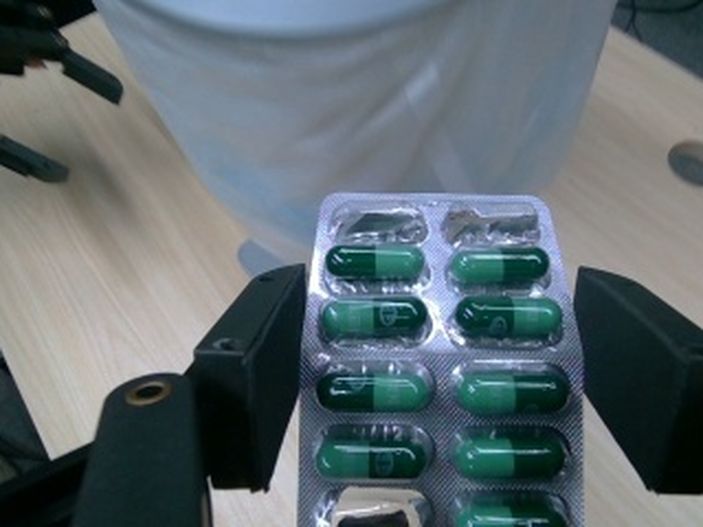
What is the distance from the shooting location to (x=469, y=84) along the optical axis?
16.4 cm

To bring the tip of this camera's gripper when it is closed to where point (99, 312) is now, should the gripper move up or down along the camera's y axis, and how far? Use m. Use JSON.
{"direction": "down", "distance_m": 0.031}

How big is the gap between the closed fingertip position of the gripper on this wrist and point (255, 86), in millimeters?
90

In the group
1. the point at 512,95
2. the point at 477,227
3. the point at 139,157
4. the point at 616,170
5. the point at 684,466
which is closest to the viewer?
the point at 684,466

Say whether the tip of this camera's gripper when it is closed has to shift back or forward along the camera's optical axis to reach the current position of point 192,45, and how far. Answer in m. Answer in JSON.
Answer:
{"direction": "forward", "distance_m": 0.034}

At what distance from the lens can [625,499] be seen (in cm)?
26.9

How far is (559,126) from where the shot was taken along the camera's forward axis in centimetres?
21.4

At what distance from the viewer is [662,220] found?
0.35m

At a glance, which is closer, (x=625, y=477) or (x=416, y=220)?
(x=416, y=220)

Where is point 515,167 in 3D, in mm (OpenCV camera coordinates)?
(78, -45, 221)

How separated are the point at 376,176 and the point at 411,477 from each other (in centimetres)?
13.6

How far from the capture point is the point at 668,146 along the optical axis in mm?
379

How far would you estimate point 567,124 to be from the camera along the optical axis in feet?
0.72

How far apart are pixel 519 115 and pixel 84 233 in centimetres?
36.3

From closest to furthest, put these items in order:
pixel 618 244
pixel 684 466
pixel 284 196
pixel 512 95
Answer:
pixel 684 466, pixel 512 95, pixel 284 196, pixel 618 244

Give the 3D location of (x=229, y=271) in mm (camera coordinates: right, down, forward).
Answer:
(-93, 6, 376)

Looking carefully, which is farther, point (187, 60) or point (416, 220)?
point (187, 60)

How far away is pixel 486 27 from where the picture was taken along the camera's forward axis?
14.7 centimetres

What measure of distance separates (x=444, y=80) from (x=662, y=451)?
0.427 ft

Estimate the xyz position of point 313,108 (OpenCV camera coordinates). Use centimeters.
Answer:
(-1.2, -5.1, 16.0)

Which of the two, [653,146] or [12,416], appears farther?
[12,416]

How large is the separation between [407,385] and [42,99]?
547mm

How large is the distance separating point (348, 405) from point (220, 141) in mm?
139

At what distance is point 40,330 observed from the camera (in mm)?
375

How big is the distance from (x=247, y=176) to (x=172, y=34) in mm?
68

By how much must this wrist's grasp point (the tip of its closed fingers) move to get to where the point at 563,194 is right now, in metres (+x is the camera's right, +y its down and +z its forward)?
(0.152, -0.062, 0.259)

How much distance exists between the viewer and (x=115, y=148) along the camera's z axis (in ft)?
1.48
